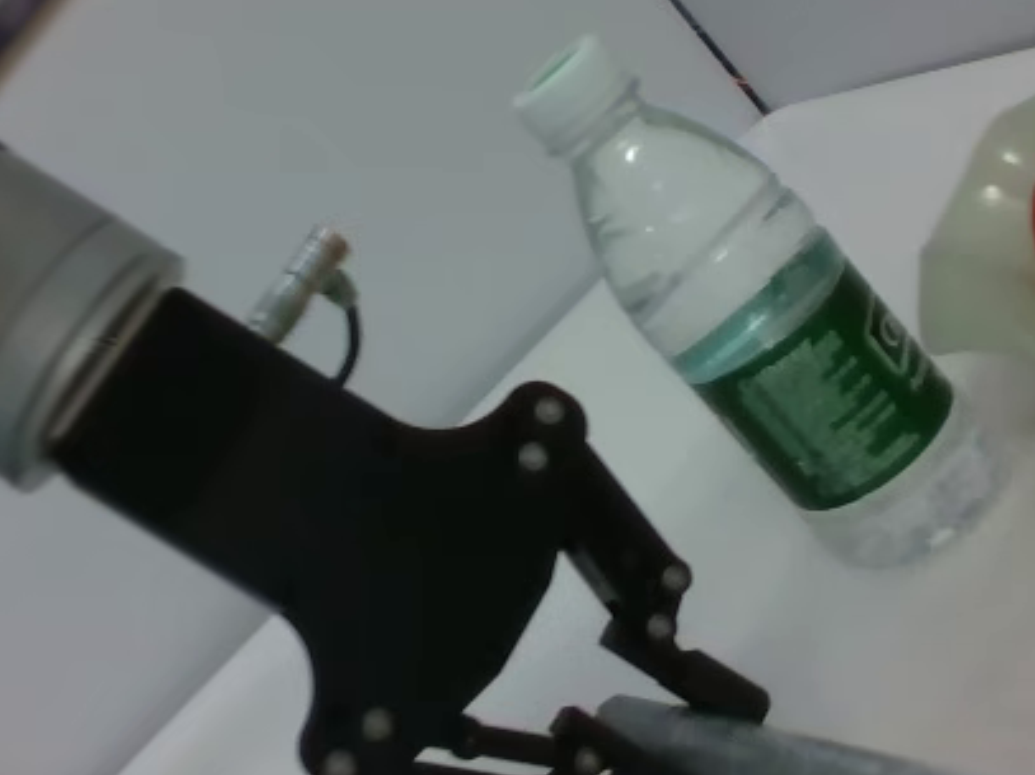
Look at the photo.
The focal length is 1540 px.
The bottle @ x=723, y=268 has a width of 56 millimetres.
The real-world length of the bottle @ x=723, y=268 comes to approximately 178 millimetres.
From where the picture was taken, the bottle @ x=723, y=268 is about 425 millimetres away.
